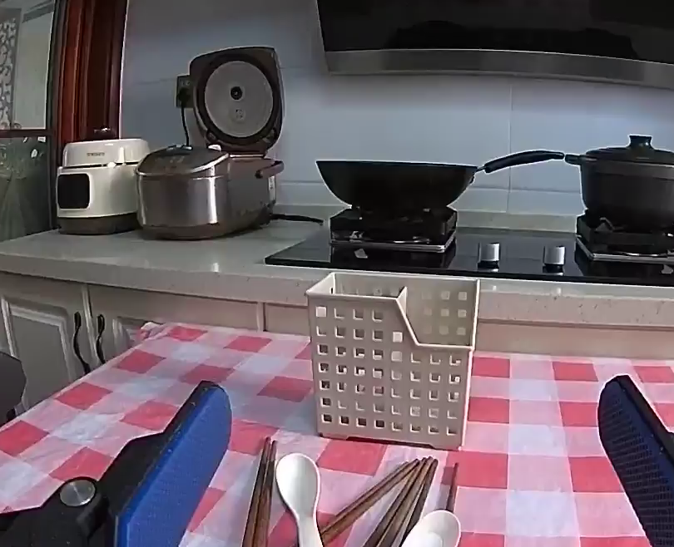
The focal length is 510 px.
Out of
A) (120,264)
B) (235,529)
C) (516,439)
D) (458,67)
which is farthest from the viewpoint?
(458,67)

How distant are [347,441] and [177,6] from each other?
1366 mm

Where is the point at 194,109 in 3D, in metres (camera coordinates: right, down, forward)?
(-0.385, -0.423, 1.271)

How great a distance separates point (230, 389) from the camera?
0.584 meters

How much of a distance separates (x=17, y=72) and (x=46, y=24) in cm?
17.9

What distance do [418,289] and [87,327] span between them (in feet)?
2.288

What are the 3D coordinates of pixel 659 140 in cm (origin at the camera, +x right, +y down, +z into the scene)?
(76.0, -31.8, 102.2)

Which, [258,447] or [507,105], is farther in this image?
[507,105]

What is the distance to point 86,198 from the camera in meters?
1.088

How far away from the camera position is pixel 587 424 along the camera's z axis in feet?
1.526

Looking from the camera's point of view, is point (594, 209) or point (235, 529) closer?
point (235, 529)

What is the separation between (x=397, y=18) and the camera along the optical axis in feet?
3.320

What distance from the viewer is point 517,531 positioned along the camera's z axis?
33.0 centimetres

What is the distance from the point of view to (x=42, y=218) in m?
1.481

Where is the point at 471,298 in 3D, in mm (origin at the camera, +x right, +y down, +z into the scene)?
(129, 25, 483)

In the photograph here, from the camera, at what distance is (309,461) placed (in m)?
0.412

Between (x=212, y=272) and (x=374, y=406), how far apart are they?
40.0cm

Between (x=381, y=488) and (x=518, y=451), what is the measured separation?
0.452 ft

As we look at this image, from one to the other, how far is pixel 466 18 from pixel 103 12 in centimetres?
112.8

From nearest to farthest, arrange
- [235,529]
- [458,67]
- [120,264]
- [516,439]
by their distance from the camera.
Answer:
[235,529] < [516,439] < [120,264] < [458,67]

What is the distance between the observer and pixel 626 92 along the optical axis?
102.2 cm

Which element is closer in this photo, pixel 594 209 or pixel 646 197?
pixel 646 197

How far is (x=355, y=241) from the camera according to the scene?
918 mm
